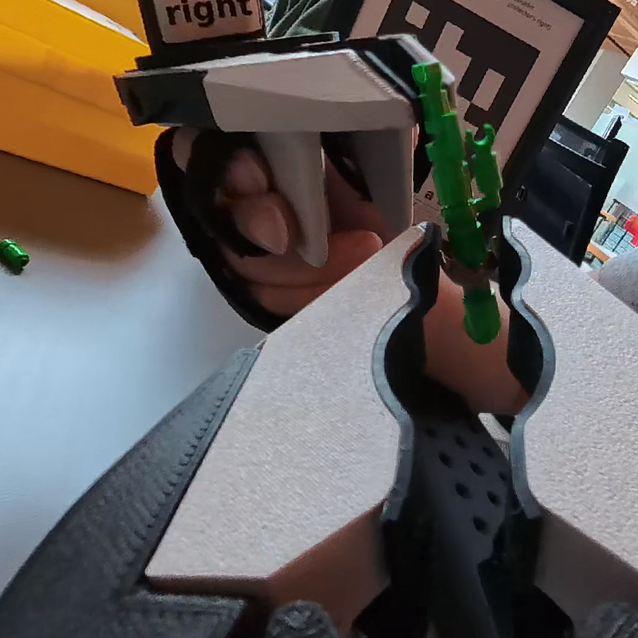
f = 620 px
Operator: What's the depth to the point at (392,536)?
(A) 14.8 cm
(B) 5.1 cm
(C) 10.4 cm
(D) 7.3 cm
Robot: D
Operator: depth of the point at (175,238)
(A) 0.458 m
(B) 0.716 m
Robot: A
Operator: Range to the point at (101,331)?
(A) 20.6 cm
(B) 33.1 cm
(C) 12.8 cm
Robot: B
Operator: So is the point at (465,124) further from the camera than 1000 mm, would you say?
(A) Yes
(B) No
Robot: B
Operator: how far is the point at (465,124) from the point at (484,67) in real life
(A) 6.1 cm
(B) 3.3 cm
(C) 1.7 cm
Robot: A
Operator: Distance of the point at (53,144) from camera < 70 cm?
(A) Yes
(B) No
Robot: A
